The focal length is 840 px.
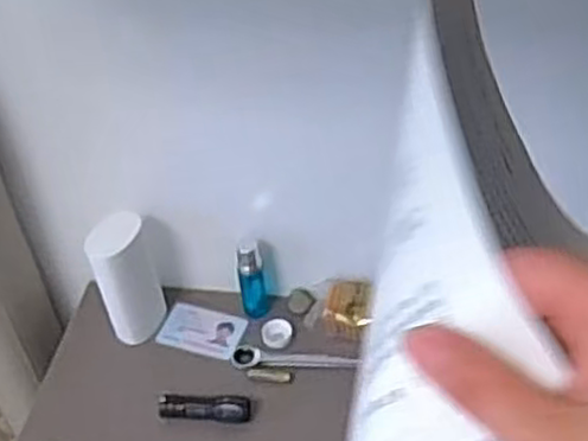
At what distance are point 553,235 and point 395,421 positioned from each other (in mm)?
233

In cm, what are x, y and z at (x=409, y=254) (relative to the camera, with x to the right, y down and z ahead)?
(4.1, 1.2, 29.5)

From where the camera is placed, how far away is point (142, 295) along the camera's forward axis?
33.73 inches

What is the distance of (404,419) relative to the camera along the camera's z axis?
0.278 metres

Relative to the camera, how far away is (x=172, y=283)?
0.943 metres

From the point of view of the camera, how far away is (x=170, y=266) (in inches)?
36.81

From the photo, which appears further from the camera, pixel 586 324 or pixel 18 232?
pixel 18 232

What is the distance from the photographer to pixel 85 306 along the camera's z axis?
3.009 ft

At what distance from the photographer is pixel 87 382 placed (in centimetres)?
85.1

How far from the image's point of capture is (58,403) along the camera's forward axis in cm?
83.2

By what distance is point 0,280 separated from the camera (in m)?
0.872

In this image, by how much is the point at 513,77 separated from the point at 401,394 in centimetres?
56.3

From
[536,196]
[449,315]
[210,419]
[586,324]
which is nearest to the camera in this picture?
[586,324]

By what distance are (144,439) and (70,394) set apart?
0.094 metres

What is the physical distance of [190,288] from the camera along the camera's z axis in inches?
37.25

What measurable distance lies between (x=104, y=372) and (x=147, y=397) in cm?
5.8

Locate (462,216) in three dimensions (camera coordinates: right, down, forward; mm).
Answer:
(56, -1, 276)

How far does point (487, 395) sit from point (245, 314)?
678mm

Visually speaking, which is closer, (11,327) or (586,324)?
(586,324)

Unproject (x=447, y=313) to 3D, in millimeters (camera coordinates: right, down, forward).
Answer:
(50, 30, 272)

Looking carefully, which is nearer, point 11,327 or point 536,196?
point 536,196

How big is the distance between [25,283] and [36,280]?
2.7 centimetres

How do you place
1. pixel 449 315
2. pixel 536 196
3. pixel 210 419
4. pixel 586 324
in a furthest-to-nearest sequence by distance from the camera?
pixel 210 419
pixel 536 196
pixel 449 315
pixel 586 324
